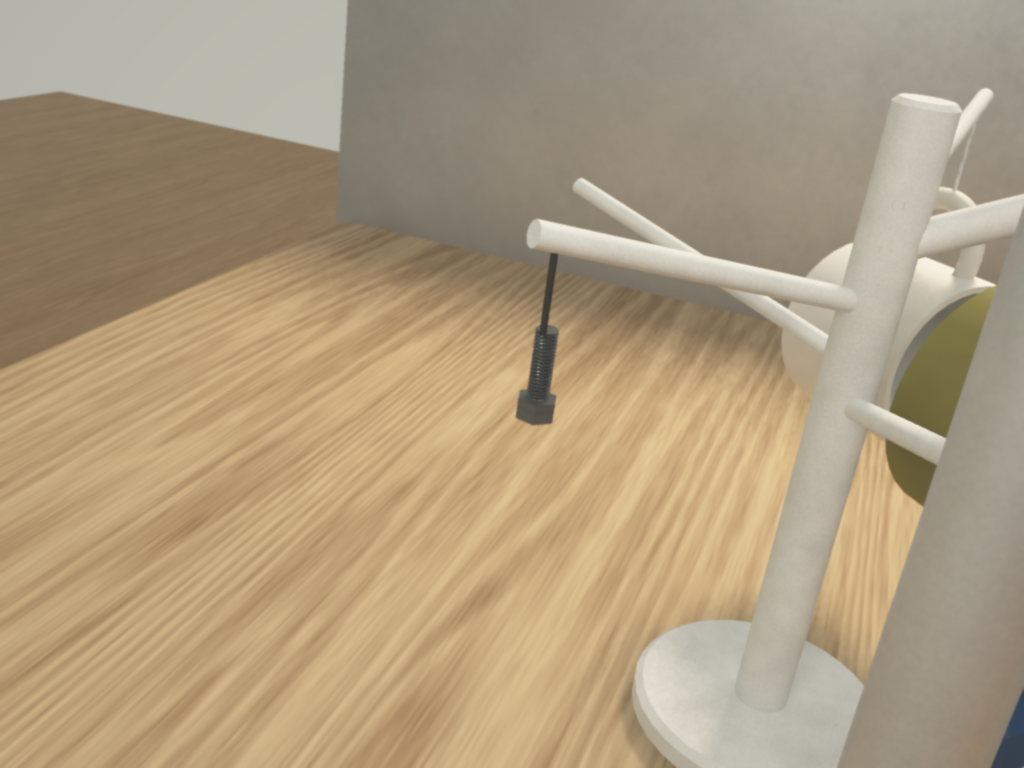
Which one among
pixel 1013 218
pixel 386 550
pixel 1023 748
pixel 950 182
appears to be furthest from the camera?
pixel 950 182

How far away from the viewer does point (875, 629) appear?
546mm

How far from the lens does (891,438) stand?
35.9cm

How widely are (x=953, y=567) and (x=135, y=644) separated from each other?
41.0 cm

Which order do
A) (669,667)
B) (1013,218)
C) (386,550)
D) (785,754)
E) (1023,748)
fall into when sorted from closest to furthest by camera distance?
1. (1023,748)
2. (1013,218)
3. (785,754)
4. (669,667)
5. (386,550)

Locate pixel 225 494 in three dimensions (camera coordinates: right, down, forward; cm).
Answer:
(-16.0, 6.2, 58.6)

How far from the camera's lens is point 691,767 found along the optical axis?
429mm

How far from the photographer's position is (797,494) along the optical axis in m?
0.42

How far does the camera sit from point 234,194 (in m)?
4.16

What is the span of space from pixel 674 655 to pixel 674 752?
2.24 inches

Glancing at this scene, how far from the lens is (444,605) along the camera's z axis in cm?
51.9

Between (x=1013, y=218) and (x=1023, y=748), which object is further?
(x=1013, y=218)

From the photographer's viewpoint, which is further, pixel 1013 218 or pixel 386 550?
pixel 386 550

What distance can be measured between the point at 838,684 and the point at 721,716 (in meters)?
0.07

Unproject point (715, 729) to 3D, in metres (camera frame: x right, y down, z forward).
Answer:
(0.086, 0.145, 0.442)

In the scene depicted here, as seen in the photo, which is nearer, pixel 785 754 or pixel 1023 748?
pixel 1023 748

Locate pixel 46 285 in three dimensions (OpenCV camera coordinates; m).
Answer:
(-1.360, -0.288, 3.073)

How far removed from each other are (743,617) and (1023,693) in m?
0.25

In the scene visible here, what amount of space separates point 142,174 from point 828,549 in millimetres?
4266

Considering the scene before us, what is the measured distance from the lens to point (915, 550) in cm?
14.1

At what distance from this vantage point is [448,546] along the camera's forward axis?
567mm

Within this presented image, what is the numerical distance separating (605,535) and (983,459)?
47.4cm

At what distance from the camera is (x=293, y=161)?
15.609 ft
